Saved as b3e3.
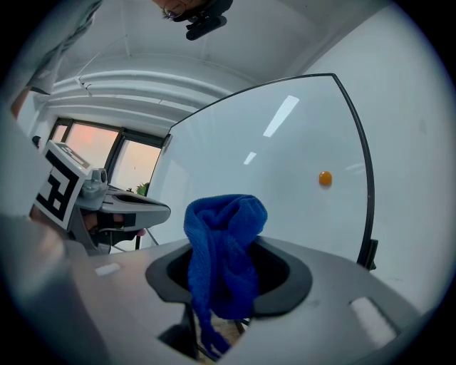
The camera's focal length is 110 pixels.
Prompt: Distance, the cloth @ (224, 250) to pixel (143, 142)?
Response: 1729 mm

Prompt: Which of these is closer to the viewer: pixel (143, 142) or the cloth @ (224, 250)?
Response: The cloth @ (224, 250)

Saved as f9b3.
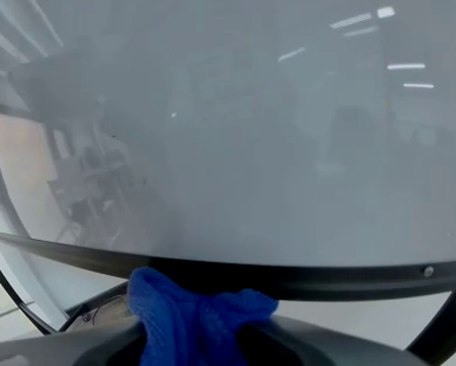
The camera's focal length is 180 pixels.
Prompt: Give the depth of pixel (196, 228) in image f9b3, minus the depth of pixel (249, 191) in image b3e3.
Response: -201 mm

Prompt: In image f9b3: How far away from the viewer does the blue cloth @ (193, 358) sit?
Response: 58 mm

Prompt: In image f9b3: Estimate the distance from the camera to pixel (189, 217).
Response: 93 mm

